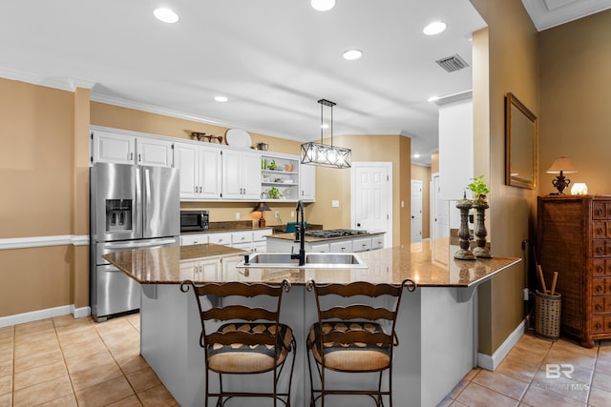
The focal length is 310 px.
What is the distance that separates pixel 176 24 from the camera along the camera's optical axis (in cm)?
242

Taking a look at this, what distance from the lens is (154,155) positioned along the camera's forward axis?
4277 millimetres

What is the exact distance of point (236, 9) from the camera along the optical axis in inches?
87.6

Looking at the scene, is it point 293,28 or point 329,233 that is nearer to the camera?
point 293,28

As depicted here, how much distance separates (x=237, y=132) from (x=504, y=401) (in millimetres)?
4817

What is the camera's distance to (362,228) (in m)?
5.95

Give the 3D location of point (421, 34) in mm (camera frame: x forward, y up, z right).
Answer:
(2557, 1399, 960)

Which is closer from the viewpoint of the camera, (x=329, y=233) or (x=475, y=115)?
(x=475, y=115)

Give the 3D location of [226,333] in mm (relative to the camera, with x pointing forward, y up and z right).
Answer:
(1457, -612, -372)

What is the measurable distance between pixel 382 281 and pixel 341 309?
274mm

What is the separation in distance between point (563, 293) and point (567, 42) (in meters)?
2.59

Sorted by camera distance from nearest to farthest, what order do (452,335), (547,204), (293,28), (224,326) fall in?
(224,326)
(452,335)
(293,28)
(547,204)

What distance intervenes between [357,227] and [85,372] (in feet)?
15.0

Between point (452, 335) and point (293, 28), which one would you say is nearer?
point (452, 335)

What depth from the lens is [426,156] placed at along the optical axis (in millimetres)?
8797

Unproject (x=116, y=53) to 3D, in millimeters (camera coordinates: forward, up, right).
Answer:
(2893, 1404, -1766)

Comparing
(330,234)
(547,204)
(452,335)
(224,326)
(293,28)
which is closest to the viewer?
(224,326)

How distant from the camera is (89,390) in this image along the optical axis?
7.10ft

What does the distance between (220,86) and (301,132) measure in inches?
94.7

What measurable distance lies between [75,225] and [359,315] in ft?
11.7

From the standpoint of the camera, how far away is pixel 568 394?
6.75 feet

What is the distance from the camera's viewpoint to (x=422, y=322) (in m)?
1.72

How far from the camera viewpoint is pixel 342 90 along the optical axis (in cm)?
379
